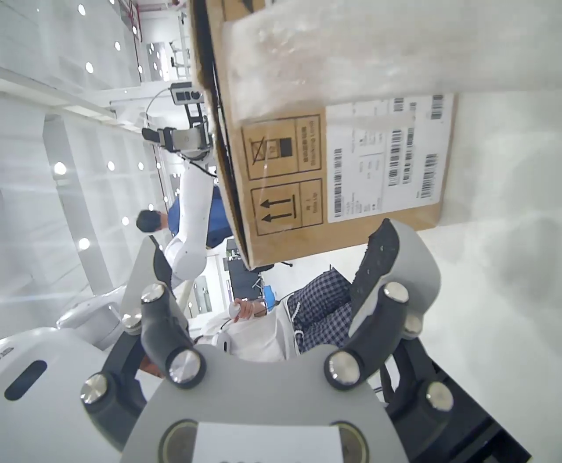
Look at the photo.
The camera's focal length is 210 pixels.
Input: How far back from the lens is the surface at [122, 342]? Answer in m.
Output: 0.076 meters, roughly.
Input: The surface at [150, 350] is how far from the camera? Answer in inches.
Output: The depth is 2.5 inches.
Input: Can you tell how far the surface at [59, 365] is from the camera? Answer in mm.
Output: Approximately 297 millimeters.
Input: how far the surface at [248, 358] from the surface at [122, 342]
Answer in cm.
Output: Approximately 91.4 centimeters.
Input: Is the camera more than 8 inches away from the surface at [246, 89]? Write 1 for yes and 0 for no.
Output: 0
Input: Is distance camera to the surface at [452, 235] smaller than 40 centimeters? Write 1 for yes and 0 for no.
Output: 1
